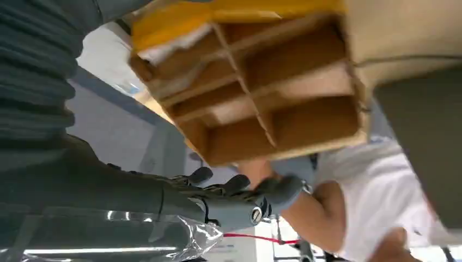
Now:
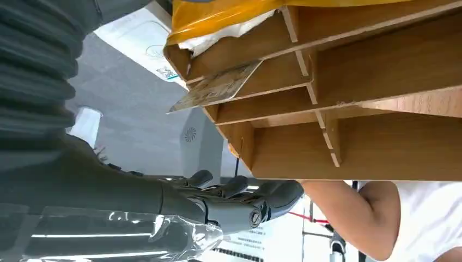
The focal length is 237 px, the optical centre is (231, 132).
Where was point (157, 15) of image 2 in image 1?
[119, 35]
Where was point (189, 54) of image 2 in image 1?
[148, 64]
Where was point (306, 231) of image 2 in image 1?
[277, 256]
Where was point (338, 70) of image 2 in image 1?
[261, 68]
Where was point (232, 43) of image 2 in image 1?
[183, 56]
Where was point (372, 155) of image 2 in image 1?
[297, 133]
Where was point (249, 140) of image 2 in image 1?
[203, 138]
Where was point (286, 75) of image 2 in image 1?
[224, 73]
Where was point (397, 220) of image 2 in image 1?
[344, 212]
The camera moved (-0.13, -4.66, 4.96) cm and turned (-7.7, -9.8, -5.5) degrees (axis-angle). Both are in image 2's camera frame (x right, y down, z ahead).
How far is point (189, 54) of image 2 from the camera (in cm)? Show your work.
In image 1: (148, 64)
Lens distortion: small
Corrected for the turn = (148, 64) rotated by (7.7, 9.8, 5.5) degrees = (197, 26)
Parallax in y = 26 - 54 = -28 px
Pixels from centre = 26 - 132 = -106 px
Depth = (focal length * move down - pixels from centre * move ahead) / parallax = (237 * (-4.66) - (-106) * 4.96) / (-28) = (-1104.42 - (-525.76)) / (-28) = -578.66 / (-28) = 20.7 cm
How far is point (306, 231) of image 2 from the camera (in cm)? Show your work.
In image 1: (277, 256)
Lens distortion: small
Corrected for the turn = (277, 256) rotated by (7.7, 9.8, 5.5) degrees = (306, 228)
Parallax in y = 228 - 231 = -3 px, too small to triangulate
Depth by eye ≈ 593.3 cm
